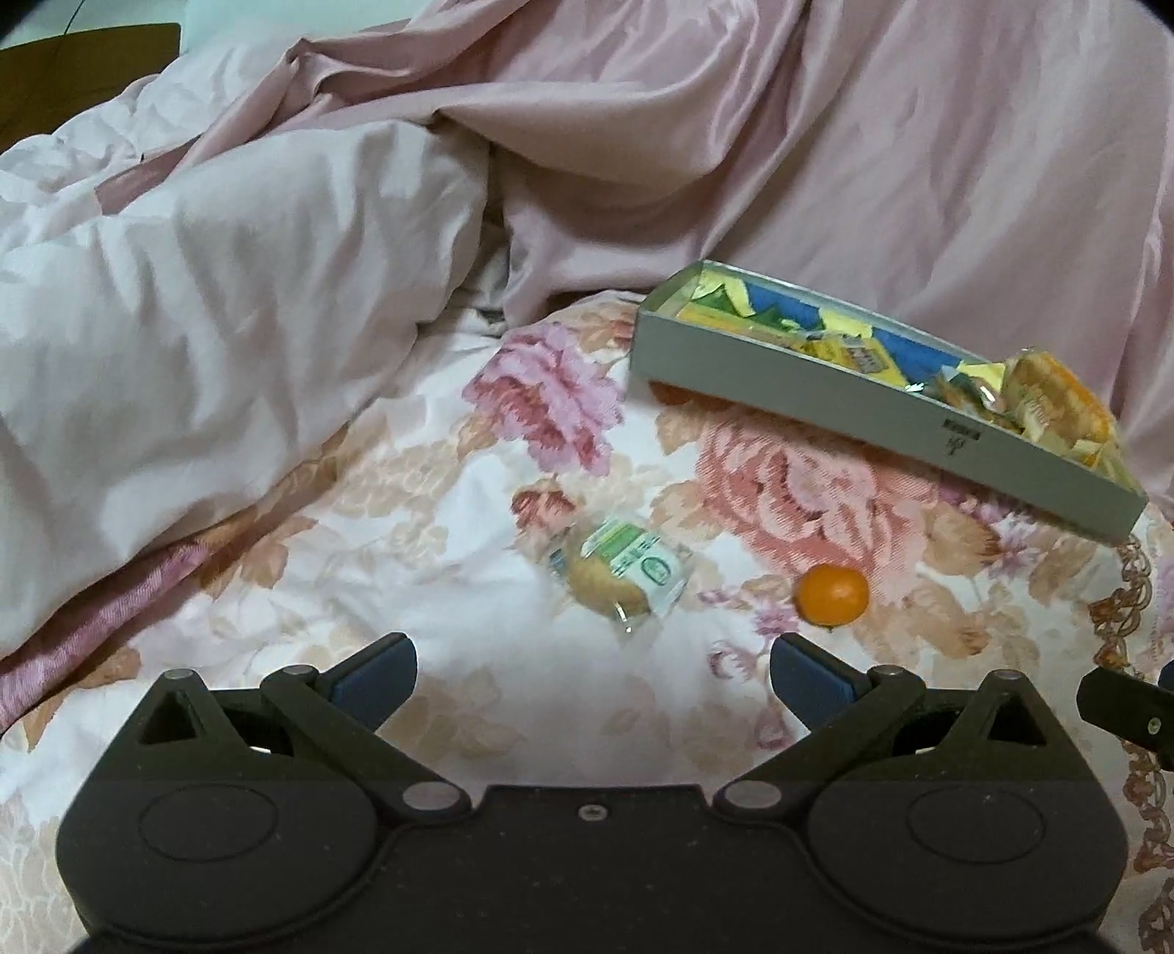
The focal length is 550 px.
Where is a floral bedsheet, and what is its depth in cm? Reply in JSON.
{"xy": [417, 525], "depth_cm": 27.6}
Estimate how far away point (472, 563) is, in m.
0.257
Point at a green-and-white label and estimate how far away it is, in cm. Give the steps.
Pixel: (633, 551)
Opposite edges: (599, 528), (680, 593)
Span in the image = sqrt((680 - 599)^2 + (593 - 528)^2) = 104 px
Real span: about 4.9 cm
Depth = focal length * real span / span in the image = 550 * 4.9 / 104 = 25.9 cm
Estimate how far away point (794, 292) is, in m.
0.454
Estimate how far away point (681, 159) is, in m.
0.371
